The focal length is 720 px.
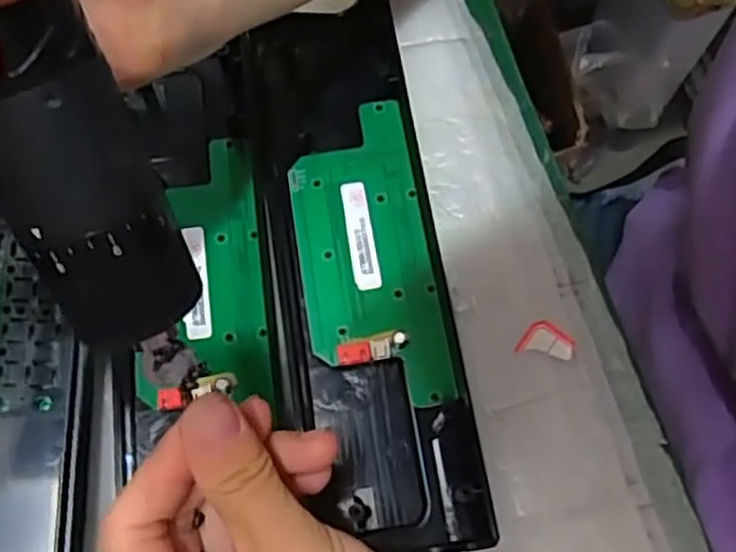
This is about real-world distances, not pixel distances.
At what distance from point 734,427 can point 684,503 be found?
0.329ft

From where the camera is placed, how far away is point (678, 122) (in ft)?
3.859

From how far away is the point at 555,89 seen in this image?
3.708 feet

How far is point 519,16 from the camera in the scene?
3.442ft

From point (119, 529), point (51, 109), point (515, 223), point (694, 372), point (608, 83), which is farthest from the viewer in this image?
point (608, 83)

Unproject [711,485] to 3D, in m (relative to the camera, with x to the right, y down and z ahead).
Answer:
(0.178, 0.108, 0.373)

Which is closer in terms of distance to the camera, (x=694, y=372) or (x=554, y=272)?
(x=554, y=272)

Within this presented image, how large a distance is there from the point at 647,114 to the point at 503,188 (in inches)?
35.44

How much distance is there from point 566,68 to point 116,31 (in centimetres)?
105.1

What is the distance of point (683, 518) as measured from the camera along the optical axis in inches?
11.11

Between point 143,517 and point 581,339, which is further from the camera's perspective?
point 581,339

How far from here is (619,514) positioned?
283mm

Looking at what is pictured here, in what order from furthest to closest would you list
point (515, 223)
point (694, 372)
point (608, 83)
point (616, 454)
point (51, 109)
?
1. point (608, 83)
2. point (694, 372)
3. point (515, 223)
4. point (616, 454)
5. point (51, 109)

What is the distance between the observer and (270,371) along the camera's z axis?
0.291m

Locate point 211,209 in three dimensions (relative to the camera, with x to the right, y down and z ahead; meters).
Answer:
(-0.068, -0.029, 0.313)

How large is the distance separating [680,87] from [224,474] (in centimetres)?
117.5

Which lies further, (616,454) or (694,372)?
(694,372)

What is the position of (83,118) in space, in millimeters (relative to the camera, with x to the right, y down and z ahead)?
(-59, -32, 149)

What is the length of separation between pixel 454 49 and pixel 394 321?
14.6cm

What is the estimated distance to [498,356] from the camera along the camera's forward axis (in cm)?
30.0

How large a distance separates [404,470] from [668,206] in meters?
0.266

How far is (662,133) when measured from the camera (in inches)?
46.86

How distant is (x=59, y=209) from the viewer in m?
0.154
